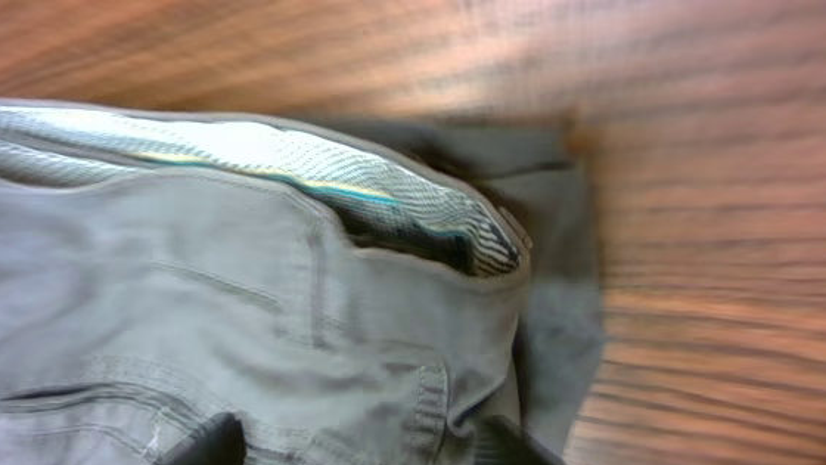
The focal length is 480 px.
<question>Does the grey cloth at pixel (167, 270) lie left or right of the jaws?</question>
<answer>left</answer>
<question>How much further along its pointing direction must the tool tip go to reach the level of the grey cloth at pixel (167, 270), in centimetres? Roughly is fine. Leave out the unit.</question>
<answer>9</answer>
